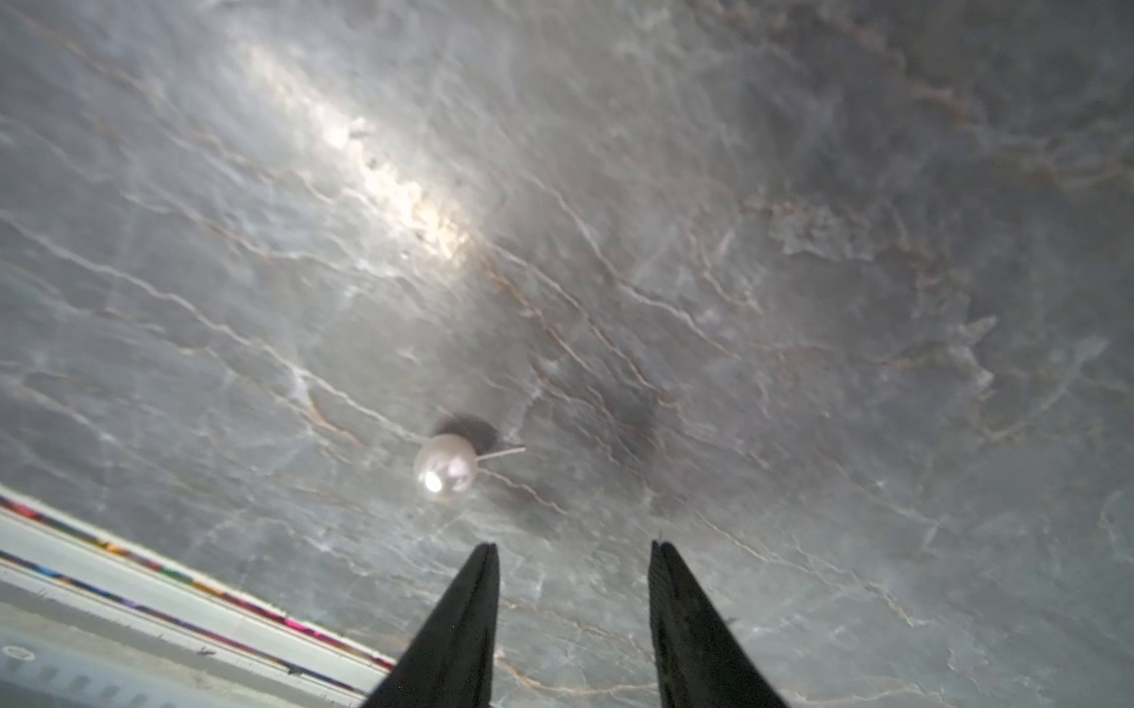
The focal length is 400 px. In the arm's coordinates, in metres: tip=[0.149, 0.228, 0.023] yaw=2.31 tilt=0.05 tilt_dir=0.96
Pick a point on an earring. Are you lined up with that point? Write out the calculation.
Earring: at (446, 468)
Going straight down, the gripper lands at: (571, 520)
Offset right in the image ≈ -0.028 m
Offset up in the image ≈ 0.026 m
Image right, in the arm's axes = (cos(yaw), sin(yaw)) = (cos(2.31), sin(2.31)) = (-0.674, 0.739)
Image up, in the arm's axes = (-sin(yaw), cos(yaw)) = (-0.739, -0.674)
Move = offset right × image right + offset up × image up = -0.028 × (-0.674, 0.739) + 0.026 × (-0.739, -0.674) = (0.000, -0.038) m
Goal = tip + move = (0.149, 0.228) + (0.000, -0.038) = (0.149, 0.190) m
Distance to move = √(0.000² + (-0.038)²) = 0.038 m
Lined up (within 0.02 m)? 0.038 ≥ 0.02, so no
